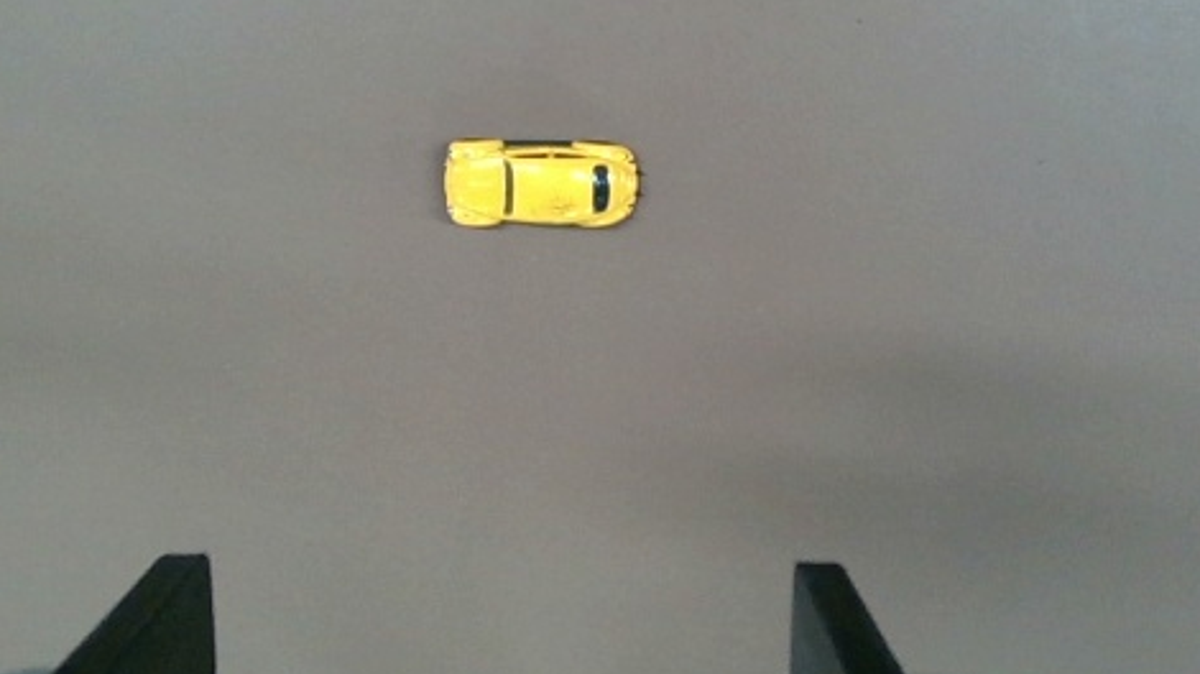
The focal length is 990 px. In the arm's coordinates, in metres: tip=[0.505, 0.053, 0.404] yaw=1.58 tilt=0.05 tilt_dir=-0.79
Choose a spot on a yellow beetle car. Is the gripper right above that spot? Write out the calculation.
Yellow beetle car: pixel (499, 182)
Going straight down, the gripper lands at: (574, 226)
Error right in the image ≈ -0.040 m
Error up in the image ≈ 0.026 m
Image right, in the arm's axes = (cos(yaw), sin(yaw)) = (cos(1.58), sin(1.58)) = (-0.009, 1.000)
Image up, in the arm's axes = (-sin(yaw), cos(yaw)) = (-1.000, -0.009)
Move = error right × image right + error up × image up = -0.040 × (-0.009, 1.000) + 0.026 × (-1.000, -0.009) = (-0.026, -0.040) m
New position = tip + move = (0.505, 0.053) + (-0.026, -0.040) = (0.479, 0.013) m
Distance to move = √((-0.026)² + (-0.040)²) = 0.048 m
Lined up (within 0.02 m)? 0.048 ≥ 0.02, so no
